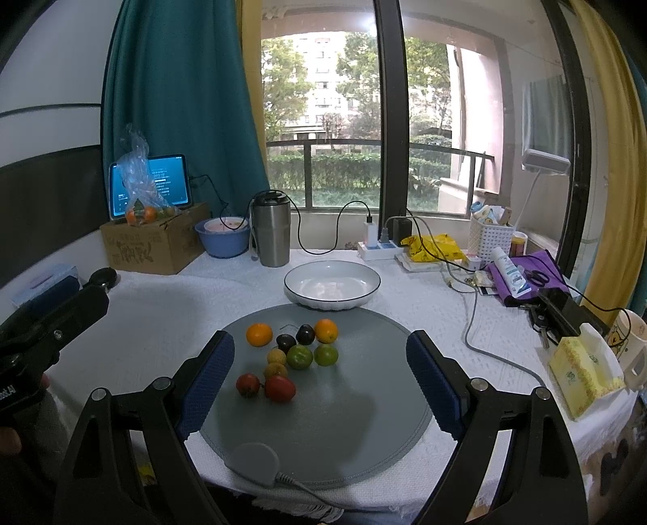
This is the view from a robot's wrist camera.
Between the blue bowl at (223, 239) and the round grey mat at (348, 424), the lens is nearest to the round grey mat.
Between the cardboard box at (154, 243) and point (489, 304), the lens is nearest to point (489, 304).
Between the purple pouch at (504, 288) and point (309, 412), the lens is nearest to point (309, 412).
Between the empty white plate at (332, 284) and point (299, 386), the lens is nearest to point (299, 386).
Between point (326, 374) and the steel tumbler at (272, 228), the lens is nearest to point (326, 374).
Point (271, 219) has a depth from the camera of 53.1 centimeters.
